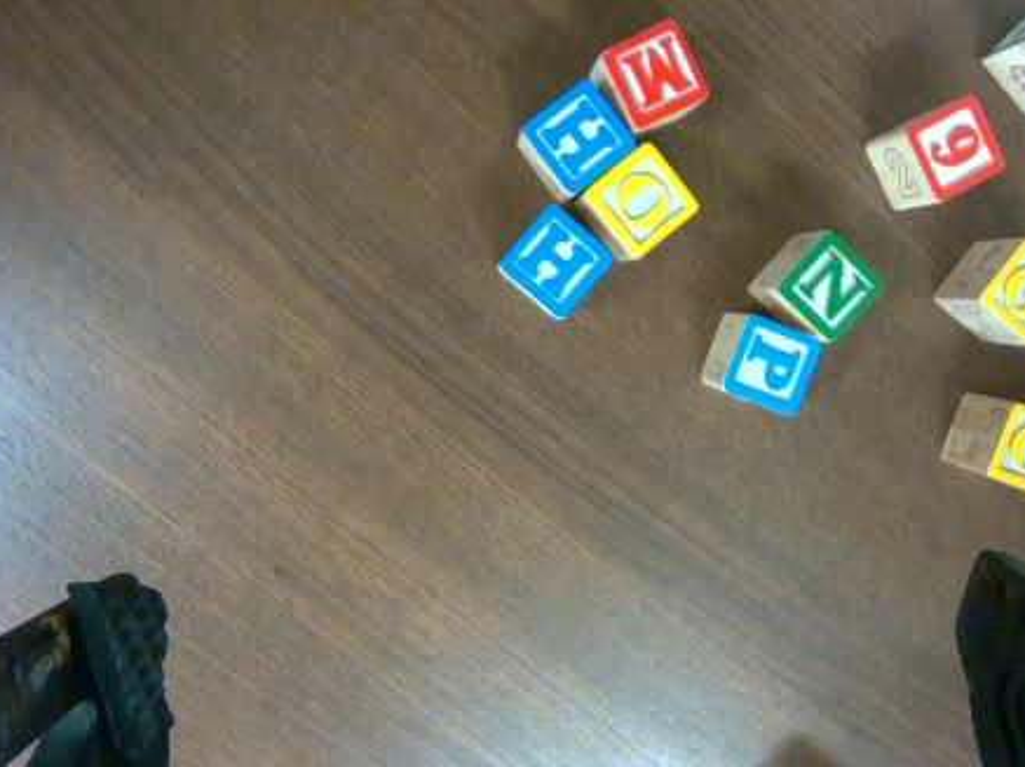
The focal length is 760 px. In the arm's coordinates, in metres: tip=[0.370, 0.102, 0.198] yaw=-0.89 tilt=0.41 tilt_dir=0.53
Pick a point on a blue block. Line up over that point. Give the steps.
Blue block: at (561, 261)
Going straight down, the gripper lands at: (500, 407)
Offset right in the picture ≈ 0.020 m
Offset up in the picture ≈ 0.055 m
Picture right, in the arm's axes = (cos(yaw), sin(yaw)) = (cos(-0.89), sin(-0.89)) = (0.629, -0.777)
Picture up, in the arm's axes = (-sin(yaw), cos(yaw)) = (0.777, 0.629)
Move = offset right · picture right + offset up · picture up = 0.020 · (0.629, -0.777) + 0.055 · (0.777, 0.629) = (0.055, 0.019) m
Goal = tip + move = (0.370, 0.102) + (0.055, 0.019) = (0.425, 0.121) m
Distance to move = √(0.055² + 0.019²) = 0.058 m
Lined up before moving (within 0.02 m)? 0.058 ≥ 0.02, so no
